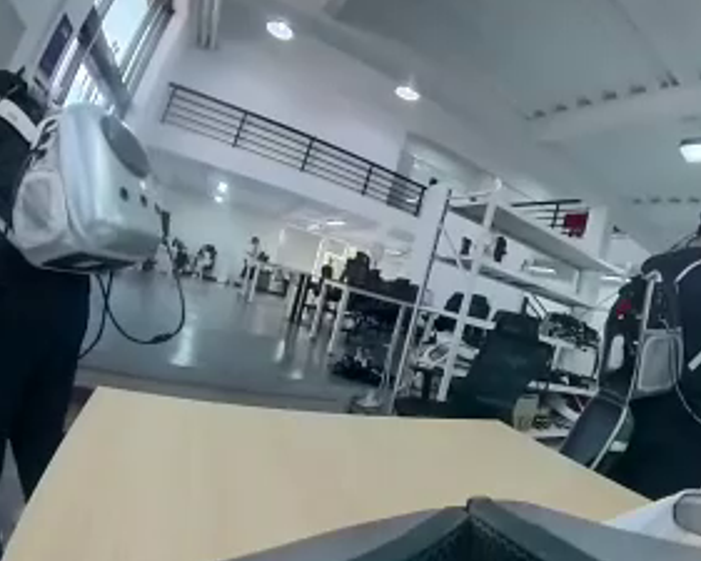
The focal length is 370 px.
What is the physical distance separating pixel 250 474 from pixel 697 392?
1139 mm

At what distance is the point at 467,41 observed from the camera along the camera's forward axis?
2297mm

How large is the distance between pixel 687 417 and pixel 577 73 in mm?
2360

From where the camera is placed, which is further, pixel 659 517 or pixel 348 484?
pixel 348 484

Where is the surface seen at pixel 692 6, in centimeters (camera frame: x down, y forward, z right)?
(-147.6, 118.1, 155.0)

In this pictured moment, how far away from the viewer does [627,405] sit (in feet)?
2.83

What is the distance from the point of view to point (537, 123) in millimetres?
2873

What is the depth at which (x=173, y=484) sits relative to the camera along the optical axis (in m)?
0.43

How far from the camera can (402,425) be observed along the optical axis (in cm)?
82.6

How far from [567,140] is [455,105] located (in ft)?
3.75

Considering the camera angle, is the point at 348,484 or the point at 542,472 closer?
the point at 348,484

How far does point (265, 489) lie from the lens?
1.537 feet

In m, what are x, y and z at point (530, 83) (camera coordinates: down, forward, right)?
(-1.517, 2.459, 1.242)

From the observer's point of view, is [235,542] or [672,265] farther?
[672,265]

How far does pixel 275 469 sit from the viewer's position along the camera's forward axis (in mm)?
529

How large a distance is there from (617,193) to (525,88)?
1880 millimetres

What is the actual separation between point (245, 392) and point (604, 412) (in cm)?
200.6

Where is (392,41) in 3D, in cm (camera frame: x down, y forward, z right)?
(-166.6, 244.9, 21.4)

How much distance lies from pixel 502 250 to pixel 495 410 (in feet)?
4.13

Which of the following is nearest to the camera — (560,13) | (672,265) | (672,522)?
(672,522)

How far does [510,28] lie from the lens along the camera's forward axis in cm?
202.2

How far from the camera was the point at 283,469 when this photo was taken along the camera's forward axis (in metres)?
0.53

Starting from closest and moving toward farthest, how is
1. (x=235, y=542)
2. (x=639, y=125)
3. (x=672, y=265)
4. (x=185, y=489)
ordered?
(x=235, y=542) → (x=185, y=489) → (x=672, y=265) → (x=639, y=125)
